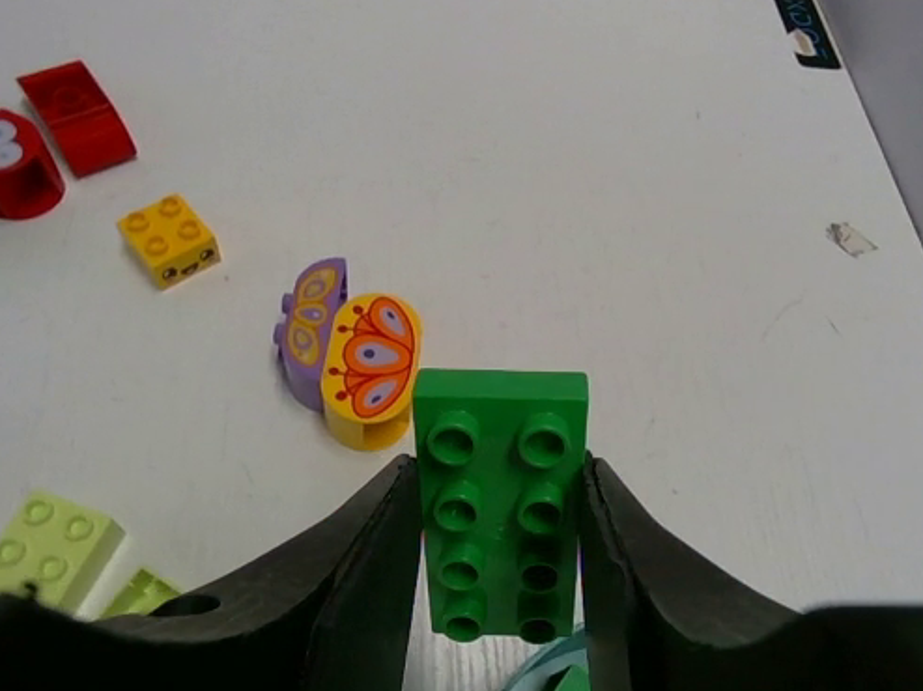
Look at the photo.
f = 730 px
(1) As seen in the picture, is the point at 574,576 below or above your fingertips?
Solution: below
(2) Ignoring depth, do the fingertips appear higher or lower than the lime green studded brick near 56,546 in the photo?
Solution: higher
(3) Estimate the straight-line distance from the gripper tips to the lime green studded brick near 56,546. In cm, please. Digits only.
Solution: 20.7
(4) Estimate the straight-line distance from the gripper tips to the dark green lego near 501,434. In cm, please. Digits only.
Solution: 1.5
